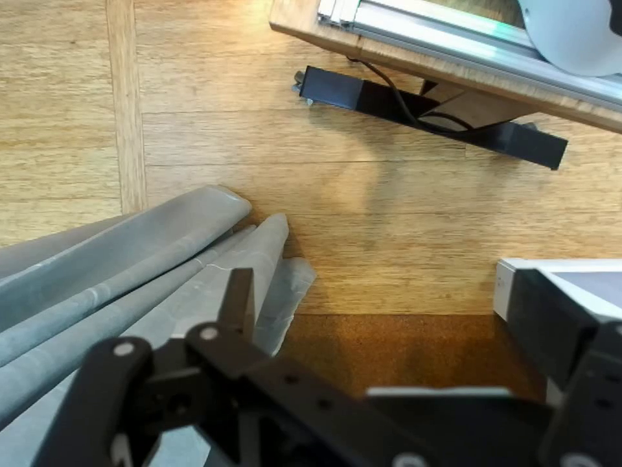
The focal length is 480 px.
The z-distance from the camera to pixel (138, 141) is one hundred twenty-one centimetres.
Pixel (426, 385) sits one hundred twenty-six centimetres from the camera.
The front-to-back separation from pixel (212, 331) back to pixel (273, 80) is one hundred six centimetres.
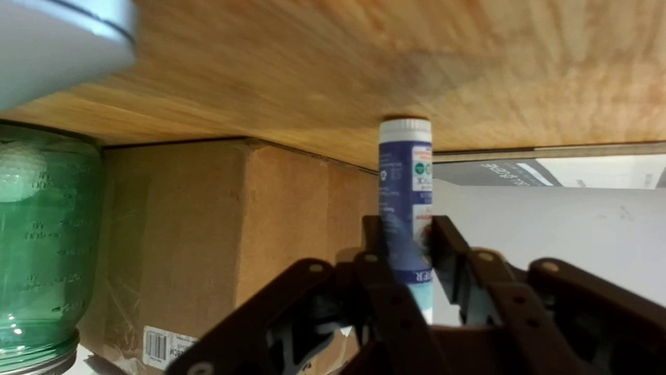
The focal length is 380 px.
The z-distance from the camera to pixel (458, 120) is fifteen centimetres.
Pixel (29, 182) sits twenty-four centimetres from the camera.
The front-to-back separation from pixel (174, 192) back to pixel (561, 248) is seven centimetres.
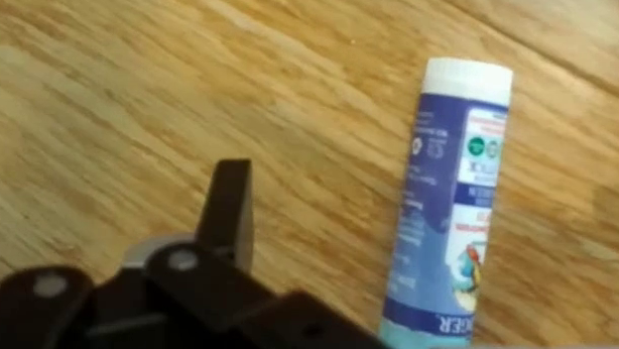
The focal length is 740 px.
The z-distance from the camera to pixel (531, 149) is twenty centimetres.
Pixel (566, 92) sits twenty centimetres from the camera.
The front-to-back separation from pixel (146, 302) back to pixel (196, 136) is eleven centimetres.
